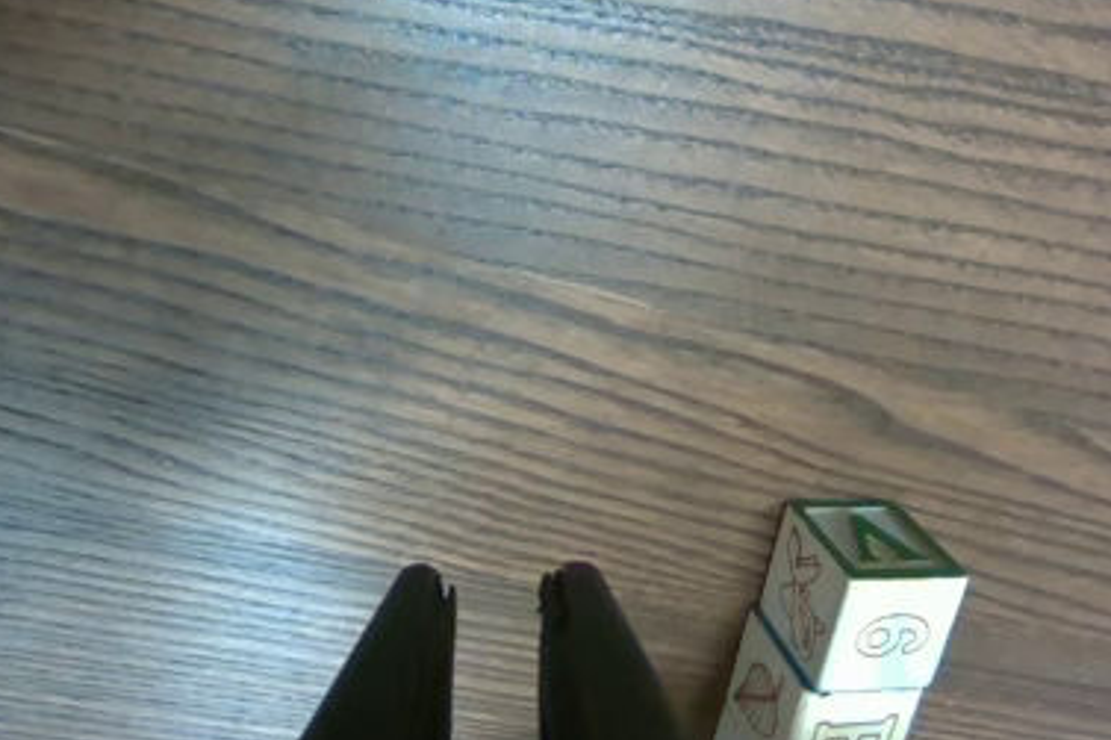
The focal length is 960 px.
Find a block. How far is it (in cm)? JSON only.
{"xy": [864, 588], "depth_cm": 20.1}
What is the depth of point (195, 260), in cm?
18.0
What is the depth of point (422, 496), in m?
0.207
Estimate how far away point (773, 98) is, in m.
0.190
